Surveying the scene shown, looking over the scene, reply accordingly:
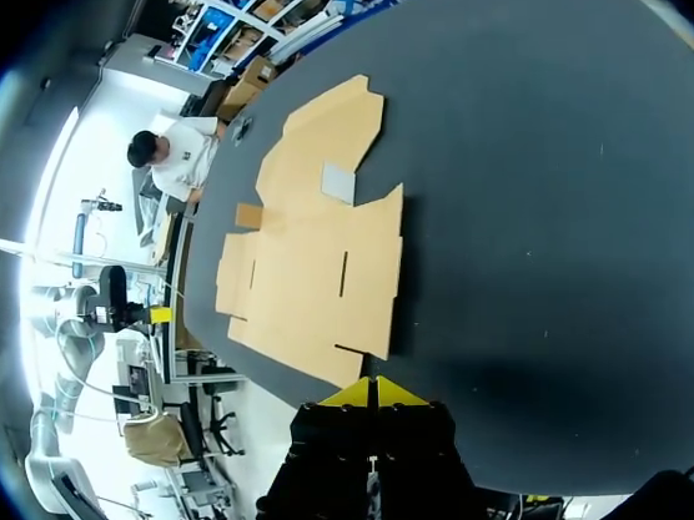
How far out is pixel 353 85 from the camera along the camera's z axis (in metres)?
0.32

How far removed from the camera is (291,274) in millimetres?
318

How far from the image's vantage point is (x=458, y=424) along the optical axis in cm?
15.4

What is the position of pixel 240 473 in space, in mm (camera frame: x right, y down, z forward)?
(-1141, 2087, 1821)

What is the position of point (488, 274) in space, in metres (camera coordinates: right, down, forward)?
(0.100, 0.009, 0.166)

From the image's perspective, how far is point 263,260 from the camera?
1.226 ft

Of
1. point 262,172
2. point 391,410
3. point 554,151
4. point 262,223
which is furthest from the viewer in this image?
point 262,172

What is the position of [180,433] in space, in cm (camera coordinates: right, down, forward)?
(-165.8, 159.8, 172.9)

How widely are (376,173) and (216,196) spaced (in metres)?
0.54

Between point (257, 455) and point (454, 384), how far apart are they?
7.405ft

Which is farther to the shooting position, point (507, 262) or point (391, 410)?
point (507, 262)

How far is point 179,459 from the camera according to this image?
4.664ft

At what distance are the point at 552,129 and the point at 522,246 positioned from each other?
107mm

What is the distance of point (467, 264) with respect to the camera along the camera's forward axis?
0.18 m

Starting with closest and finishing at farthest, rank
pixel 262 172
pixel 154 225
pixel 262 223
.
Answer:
pixel 262 223 → pixel 262 172 → pixel 154 225

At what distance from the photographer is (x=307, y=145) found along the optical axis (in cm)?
36.1

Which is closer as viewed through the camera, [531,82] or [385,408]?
[385,408]

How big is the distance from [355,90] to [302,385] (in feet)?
1.28

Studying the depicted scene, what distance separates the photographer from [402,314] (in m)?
0.21

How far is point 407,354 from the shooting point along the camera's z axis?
19.6 centimetres

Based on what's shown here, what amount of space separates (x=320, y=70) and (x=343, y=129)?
0.785 ft

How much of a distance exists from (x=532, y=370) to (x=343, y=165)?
275 millimetres

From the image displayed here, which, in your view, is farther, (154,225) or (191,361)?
(191,361)
